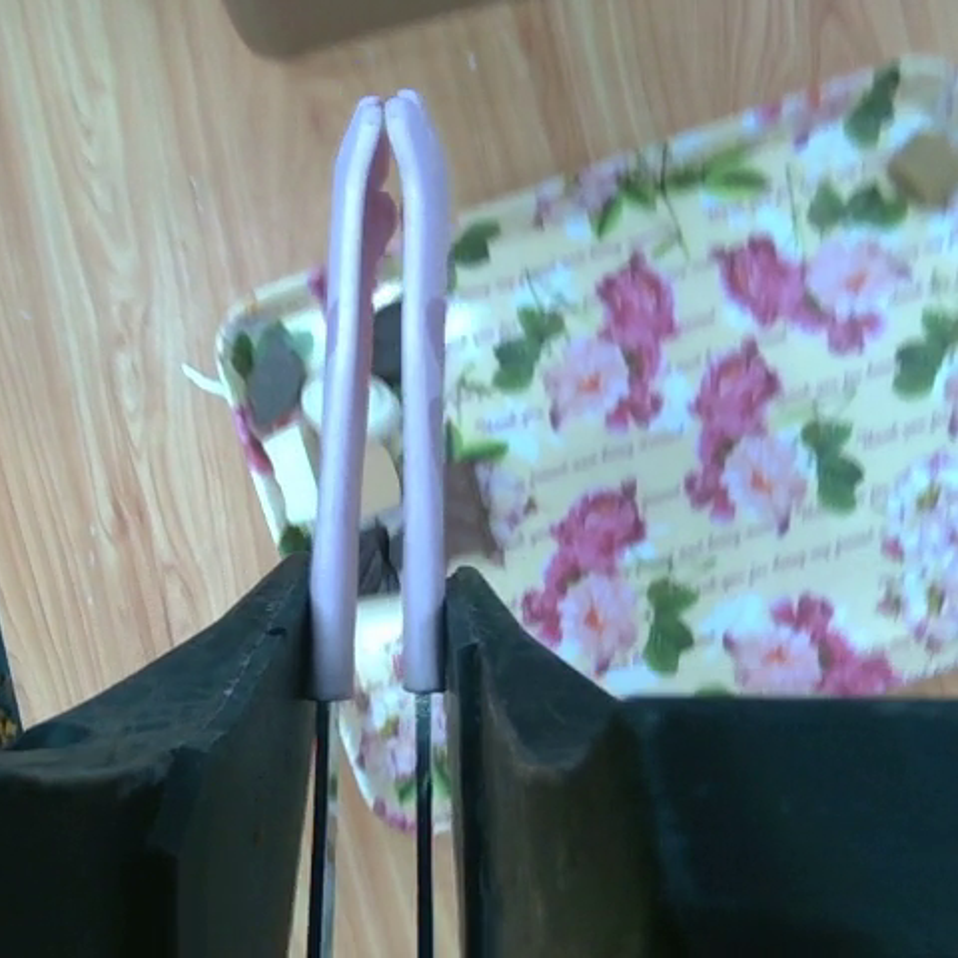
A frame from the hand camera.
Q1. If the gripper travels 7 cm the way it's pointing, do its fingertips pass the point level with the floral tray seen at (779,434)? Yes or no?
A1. no

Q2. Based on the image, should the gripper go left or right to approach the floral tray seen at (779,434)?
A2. right

